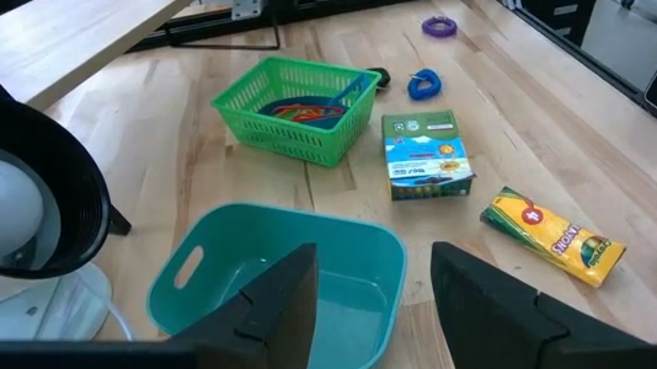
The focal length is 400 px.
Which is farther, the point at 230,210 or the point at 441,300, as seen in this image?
the point at 230,210

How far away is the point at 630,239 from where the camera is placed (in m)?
0.30

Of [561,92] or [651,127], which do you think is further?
[561,92]

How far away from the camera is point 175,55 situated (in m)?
0.66

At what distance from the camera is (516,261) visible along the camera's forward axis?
0.982 ft

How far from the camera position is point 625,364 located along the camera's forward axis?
43 millimetres

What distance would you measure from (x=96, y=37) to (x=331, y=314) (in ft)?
1.02

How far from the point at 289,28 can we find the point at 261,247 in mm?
478

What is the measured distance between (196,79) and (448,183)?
0.42 metres

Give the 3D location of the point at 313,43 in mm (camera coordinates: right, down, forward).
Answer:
(-24, -221, 626)

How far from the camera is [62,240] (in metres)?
0.27

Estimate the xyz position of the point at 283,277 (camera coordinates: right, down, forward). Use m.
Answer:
(-0.009, 0.019, 0.081)

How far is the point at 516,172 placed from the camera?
1.200 ft

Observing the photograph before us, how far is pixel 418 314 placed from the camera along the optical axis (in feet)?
0.92

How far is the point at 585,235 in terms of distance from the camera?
28.2 centimetres

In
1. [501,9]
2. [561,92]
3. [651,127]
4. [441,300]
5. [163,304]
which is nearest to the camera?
[441,300]

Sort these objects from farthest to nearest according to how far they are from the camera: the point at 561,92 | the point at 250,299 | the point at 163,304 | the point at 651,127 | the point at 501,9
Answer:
the point at 501,9
the point at 561,92
the point at 651,127
the point at 163,304
the point at 250,299

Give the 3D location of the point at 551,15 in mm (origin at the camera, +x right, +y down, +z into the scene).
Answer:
(425, -322, 741)

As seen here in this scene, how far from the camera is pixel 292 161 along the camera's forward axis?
421 millimetres

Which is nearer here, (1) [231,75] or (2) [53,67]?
(2) [53,67]

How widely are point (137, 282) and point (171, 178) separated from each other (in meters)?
0.13

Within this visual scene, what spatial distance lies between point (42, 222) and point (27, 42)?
0.677 feet

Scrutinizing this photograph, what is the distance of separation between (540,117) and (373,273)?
27.1 cm
